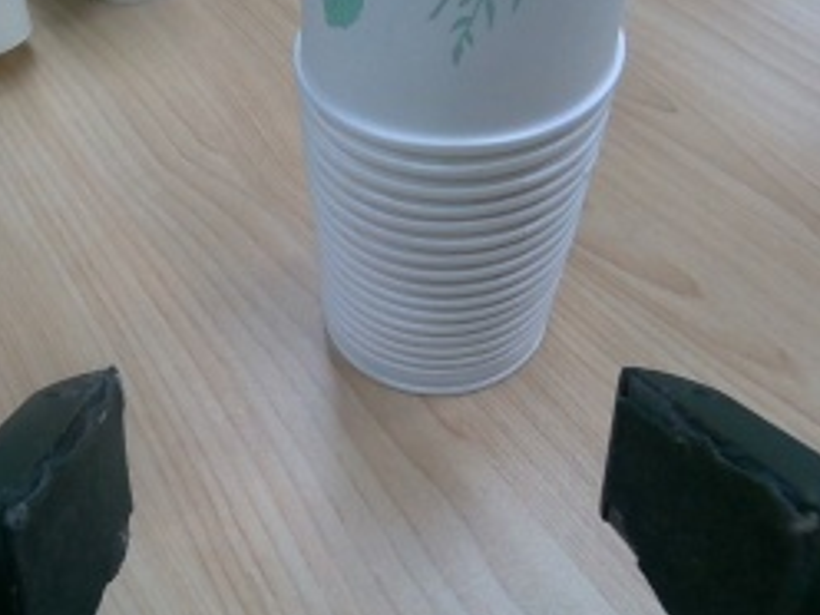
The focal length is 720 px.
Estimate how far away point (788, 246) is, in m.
0.239
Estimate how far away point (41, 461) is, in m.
0.074
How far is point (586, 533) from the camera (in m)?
0.193
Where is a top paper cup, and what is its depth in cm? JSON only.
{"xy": [444, 57], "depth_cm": 13.0}
